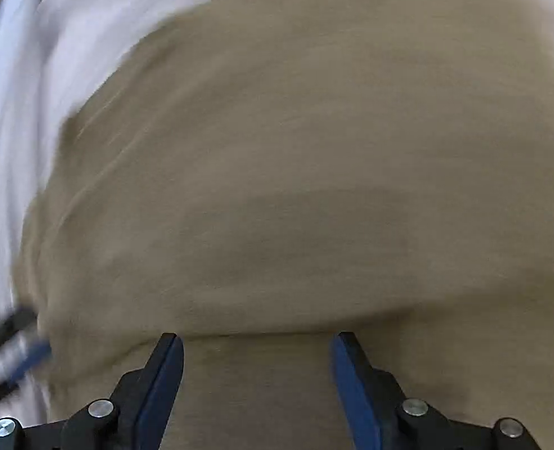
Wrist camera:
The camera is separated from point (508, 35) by 10.4 centimeters.
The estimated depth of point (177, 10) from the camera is 22.6 centimeters.
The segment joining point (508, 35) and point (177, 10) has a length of 22.8 centimeters.
